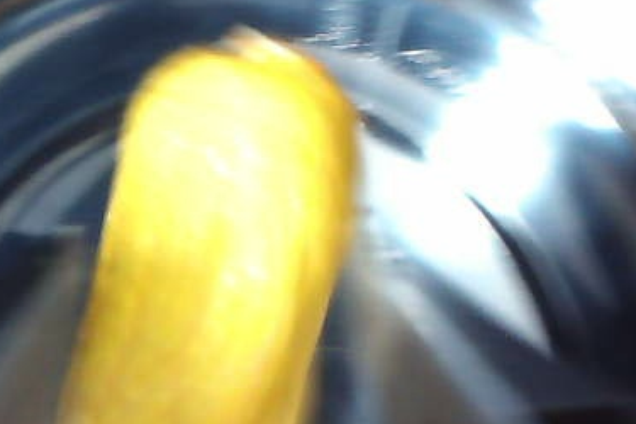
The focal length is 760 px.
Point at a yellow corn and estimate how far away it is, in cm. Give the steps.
Location: (216, 258)
Opposite edges: (99, 254), (330, 301)
Size in the image = √((330 - 99)² + (301 - 254)²) = 236 px
Real size ≈ 3.9 cm
Depth = focal length · real size / size in the image = 760 · 3.9 / 236 = 12.6 cm
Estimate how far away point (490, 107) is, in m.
0.151
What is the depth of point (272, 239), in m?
0.119
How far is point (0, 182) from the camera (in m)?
0.173
